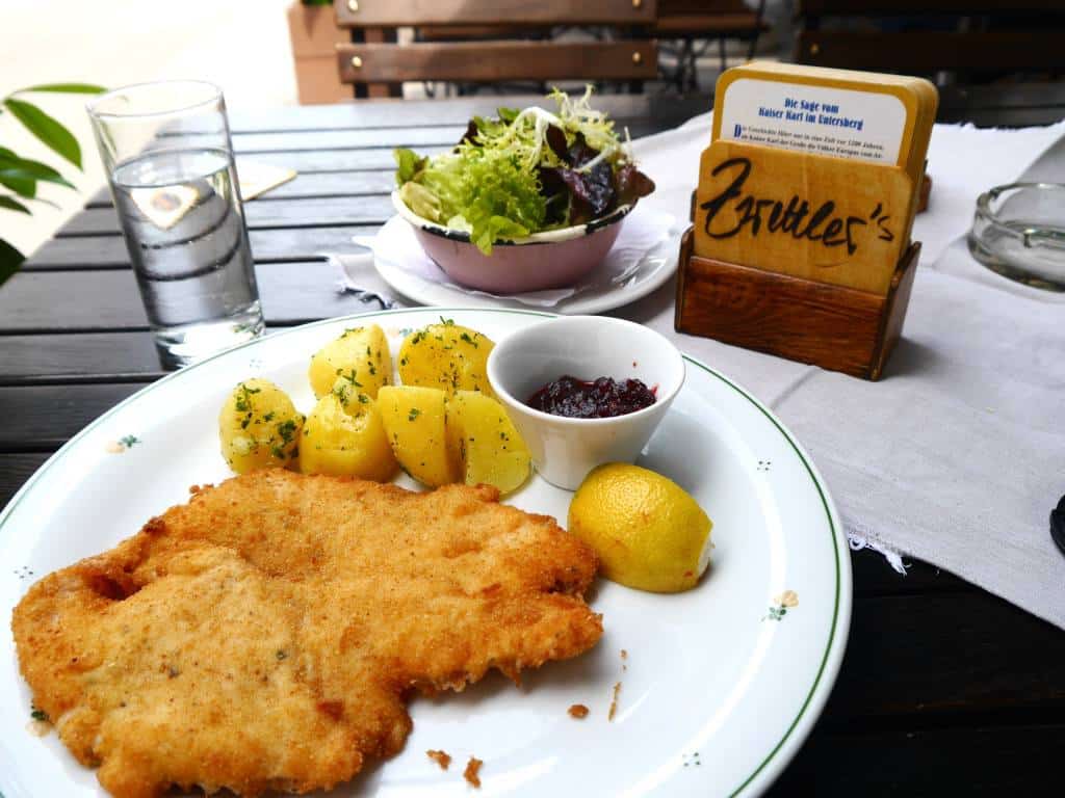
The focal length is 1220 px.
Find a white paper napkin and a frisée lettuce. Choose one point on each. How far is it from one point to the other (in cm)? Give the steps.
White paper napkin: at (611, 269), depth ≈ 67.6 cm
Frisée lettuce: at (525, 174), depth ≈ 65.1 cm
Gap in the image plane ≈ 6.8 cm
Depth gap = 67.6 - 65.1 = 2.5 cm
Total distance = √(gap in the image plane² + depth gap²) = √(6.8² + 2.5²) = 7.2 cm
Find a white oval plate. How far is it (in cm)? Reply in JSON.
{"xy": [573, 304], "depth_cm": 63.7}
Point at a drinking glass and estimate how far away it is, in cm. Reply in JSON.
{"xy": [180, 215], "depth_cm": 59.1}
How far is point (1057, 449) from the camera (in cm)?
54.2
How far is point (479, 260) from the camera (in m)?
0.637
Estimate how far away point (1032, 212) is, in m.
0.709
